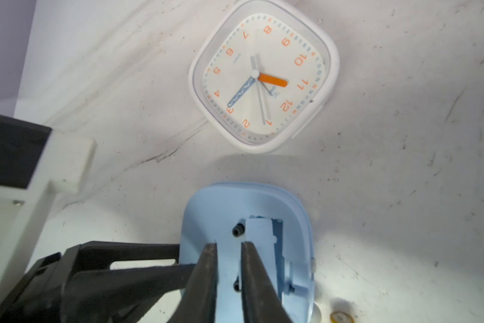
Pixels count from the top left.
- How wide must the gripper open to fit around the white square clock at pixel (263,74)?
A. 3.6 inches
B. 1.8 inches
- A
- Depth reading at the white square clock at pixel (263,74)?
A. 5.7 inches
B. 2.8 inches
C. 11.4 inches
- A
